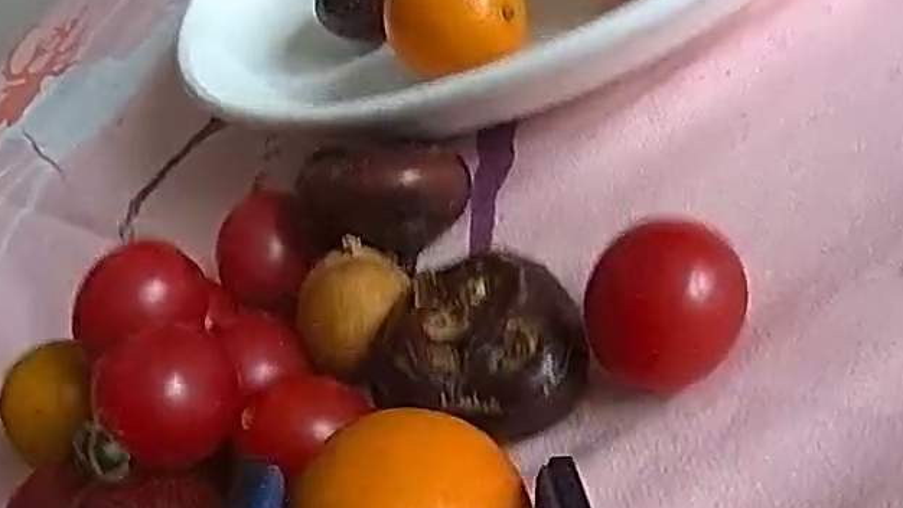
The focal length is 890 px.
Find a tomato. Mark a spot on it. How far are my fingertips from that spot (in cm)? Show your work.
Where the fingertips would meet: pixel (419, 504), depth: about 12.9 cm
Tomato: pixel (665, 300), depth: about 14.6 cm
Ahead = object depth - fingertip depth = 14.6 - 12.9 = 1.7 cm
Right of the fingertips: about 4.2 cm
Down from the fingertips: about -2.9 cm
Total distance = sqrt(ahead^2 + right^2 + down^2) = sqrt(1.7^2 + 4.2^2 + (-2.9)^2) = 5.4 cm
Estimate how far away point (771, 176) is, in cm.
18.0
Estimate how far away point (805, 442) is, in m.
0.136
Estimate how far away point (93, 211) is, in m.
0.335
